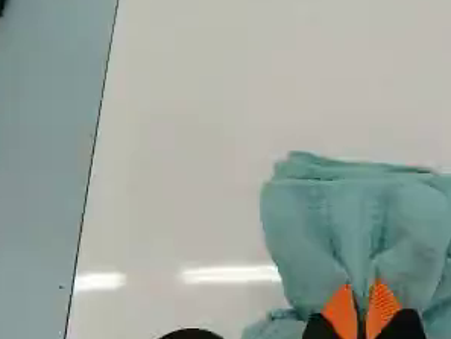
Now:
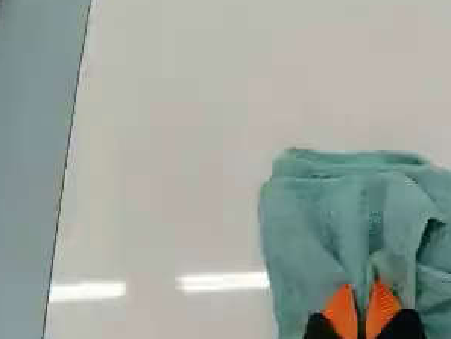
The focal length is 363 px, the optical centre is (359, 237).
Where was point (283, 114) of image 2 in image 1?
[304, 51]
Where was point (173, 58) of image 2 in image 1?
[208, 5]
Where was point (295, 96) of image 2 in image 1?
[314, 37]
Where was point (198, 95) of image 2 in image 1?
[229, 35]
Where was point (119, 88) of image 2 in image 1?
[159, 29]
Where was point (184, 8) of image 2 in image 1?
out of view
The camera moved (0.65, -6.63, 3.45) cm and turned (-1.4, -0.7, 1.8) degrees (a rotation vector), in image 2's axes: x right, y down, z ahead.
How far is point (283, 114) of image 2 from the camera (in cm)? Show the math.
Same point in image 1: (304, 51)
Lens distortion: small
Without the rotation = (304, 51) rotated by (1.4, 0.7, -1.8) degrees = (302, 42)
Disparity in y = 42 - 114 = -72 px
Pixels from centre = 42 - 237 = -195 px
Depth = (focal length * move down - pixels from centre * move ahead) / disparity = (363 * (-6.63) - (-195) * 3.45) / (-72) = (-2406.69 - (-672.75)) / (-72) = -1733.94 / (-72) = 24.1 cm
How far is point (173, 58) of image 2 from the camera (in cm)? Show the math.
Same point in image 1: (208, 5)
Lens distortion: small
Without the rotation = (208, 5) rotated by (1.4, 0.7, -1.8) degrees = (203, -2)
Disparity in y = -2 - 58 = -60 px
Pixels from centre = -2 - 237 = -239 px
Depth = (focal length * move down - pixels from centre * move ahead) / disparity = (363 * (-6.63) - (-239) * 3.45) / (-60) = (-2406.69 - (-824.55)) / (-60) = -1582.14 / (-60) = 26.4 cm
